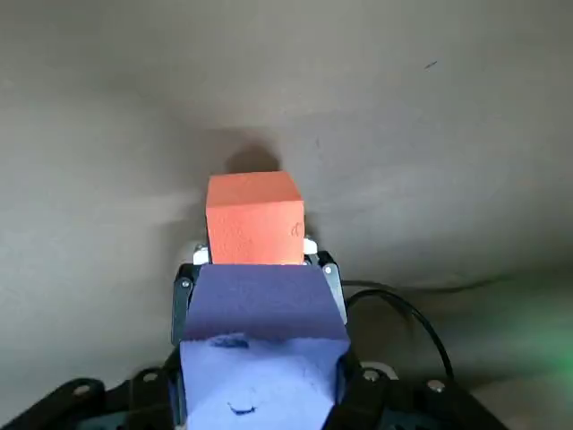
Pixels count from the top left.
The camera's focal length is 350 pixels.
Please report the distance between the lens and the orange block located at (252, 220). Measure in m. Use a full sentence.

The camera is separated from the orange block located at (252, 220) by 0.196 m.

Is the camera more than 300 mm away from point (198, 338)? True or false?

False

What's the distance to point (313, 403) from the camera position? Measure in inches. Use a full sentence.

The depth of point (313, 403) is 4.9 in.

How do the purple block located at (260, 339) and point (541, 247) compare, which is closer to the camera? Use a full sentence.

The purple block located at (260, 339) and point (541, 247) differ in depth, and the closer of them is the purple block located at (260, 339).

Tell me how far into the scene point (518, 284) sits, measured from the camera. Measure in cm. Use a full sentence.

From where the picture was taken, point (518, 284) is about 36.3 cm away.

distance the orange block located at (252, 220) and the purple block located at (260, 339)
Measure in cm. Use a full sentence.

The distance of the orange block located at (252, 220) from the purple block located at (260, 339) is about 8.8 cm.

